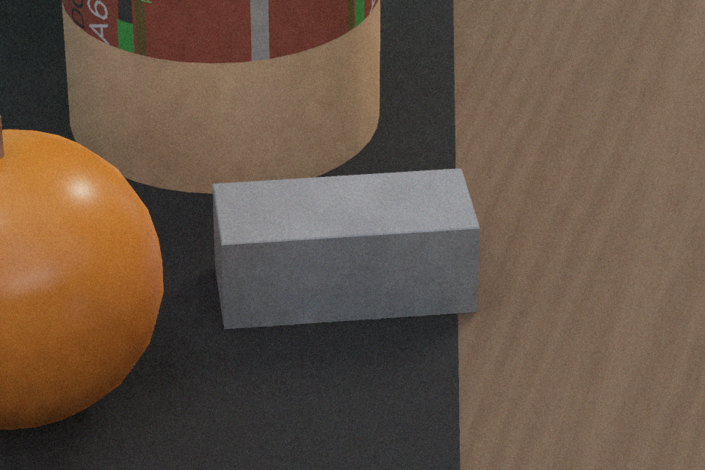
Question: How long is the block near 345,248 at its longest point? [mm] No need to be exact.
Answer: 65 mm.

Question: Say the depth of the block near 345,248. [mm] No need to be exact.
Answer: 629 mm.

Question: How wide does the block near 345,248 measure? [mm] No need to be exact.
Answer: 38 mm.

